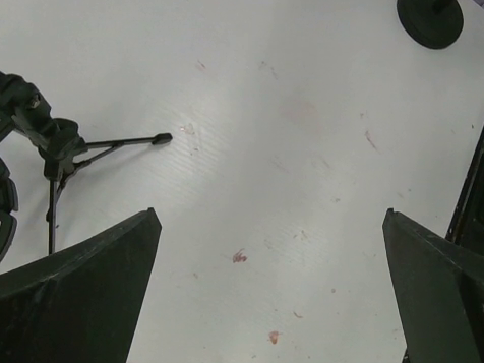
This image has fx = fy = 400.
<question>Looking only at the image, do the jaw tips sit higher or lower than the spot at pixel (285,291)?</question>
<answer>In the image, the jaw tips appear higher than the spot at pixel (285,291).</answer>
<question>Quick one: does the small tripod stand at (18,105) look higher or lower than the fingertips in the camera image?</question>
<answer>In the camera image, the small tripod stand at (18,105) appears higher than the fingertips.</answer>
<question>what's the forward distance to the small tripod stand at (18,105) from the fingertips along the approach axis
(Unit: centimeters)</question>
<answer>About 9cm along the axis.</answer>
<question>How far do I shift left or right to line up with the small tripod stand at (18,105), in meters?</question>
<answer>Best guess: 0.14m left.</answer>
